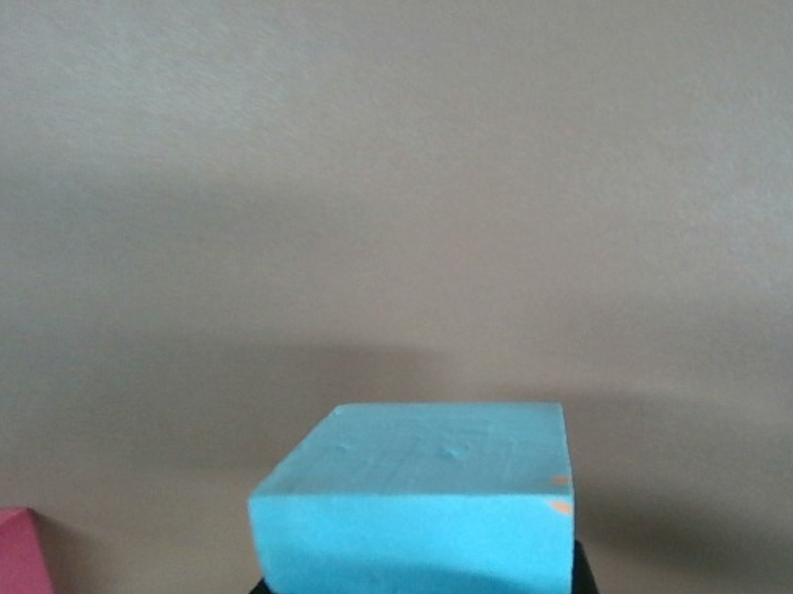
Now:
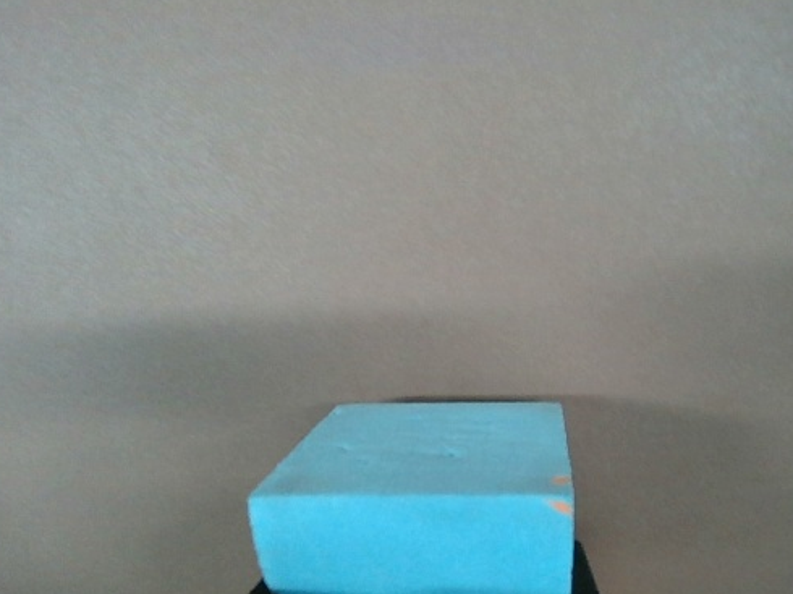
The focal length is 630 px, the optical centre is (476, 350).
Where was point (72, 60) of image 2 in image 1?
[571, 334]
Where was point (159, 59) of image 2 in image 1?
[631, 353]
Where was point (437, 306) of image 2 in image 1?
[743, 545]
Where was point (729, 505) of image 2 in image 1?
out of view
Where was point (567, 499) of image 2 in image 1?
moved
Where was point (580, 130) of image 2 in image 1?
out of view
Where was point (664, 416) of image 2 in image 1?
out of view
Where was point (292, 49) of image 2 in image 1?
[719, 375]
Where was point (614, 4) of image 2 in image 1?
out of view
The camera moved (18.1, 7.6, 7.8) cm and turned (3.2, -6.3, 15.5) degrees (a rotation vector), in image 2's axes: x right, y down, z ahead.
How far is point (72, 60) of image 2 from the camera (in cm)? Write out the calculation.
Same point in image 1: (571, 334)
Lens distortion: small
Without the rotation = (571, 334) rotated by (-3.2, 6.3, -15.5) degrees = (639, 334)
Parallax in x = 639 - 72 = 567 px
Pixels from centre = 639 - 476 = 163 px
Depth = (focal length * move right - pixels from centre * move ahead) / parallax = (630 * 18.1 - 163 * 7.8) / 567 = (11403 - 1271.4) / 567 = 10131.6 / 567 = 17.9 cm
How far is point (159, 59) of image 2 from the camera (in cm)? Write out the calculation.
Same point in image 1: (631, 353)
Lens distortion: small
Without the rotation = (631, 353) rotated by (-3.2, 6.3, -15.5) degrees = (706, 336)
Parallax in x = 706 - 159 = 547 px
Pixels from centre = 706 - 476 = 230 px
Depth = (focal length * move right - pixels from centre * move ahead) / parallax = (630 * 18.1 - 230 * 7.8) / 547 = (11403 - 1794) / 547 = 9609 / 547 = 17.6 cm
